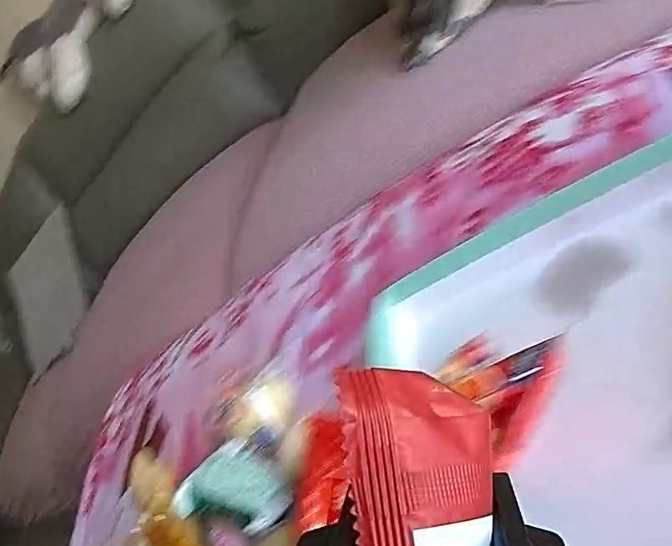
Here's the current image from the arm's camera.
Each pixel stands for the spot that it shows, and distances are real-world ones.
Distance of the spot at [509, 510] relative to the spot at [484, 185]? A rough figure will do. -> 0.29 m
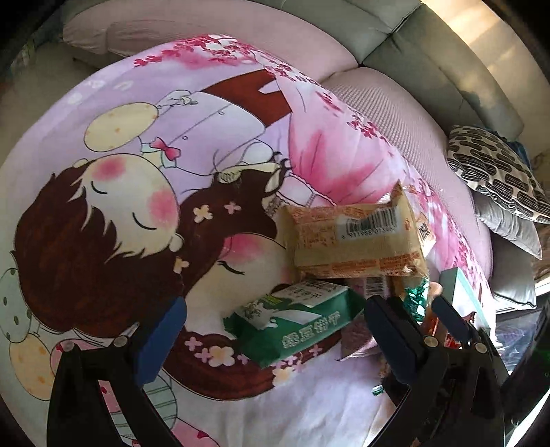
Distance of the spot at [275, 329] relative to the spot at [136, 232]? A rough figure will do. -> 0.11 m
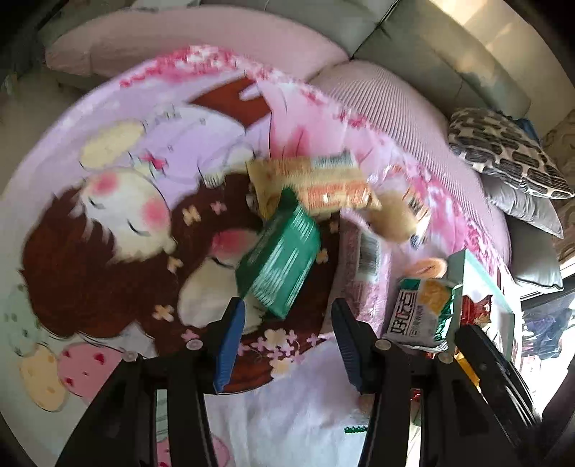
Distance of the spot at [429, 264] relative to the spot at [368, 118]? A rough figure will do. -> 0.27 m
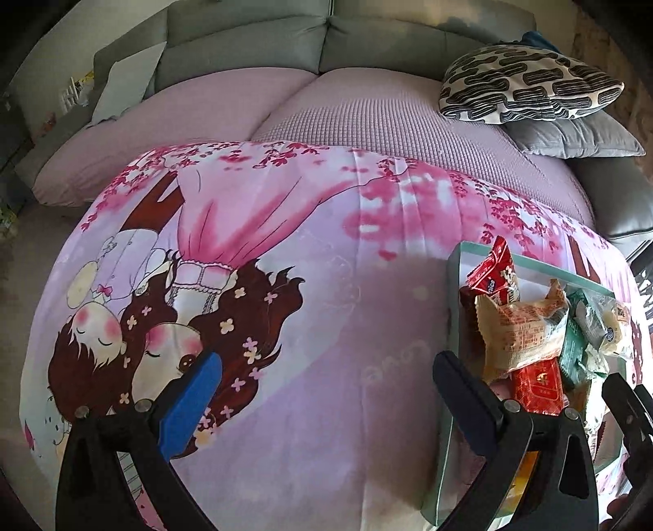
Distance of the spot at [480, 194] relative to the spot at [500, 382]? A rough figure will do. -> 0.24 m
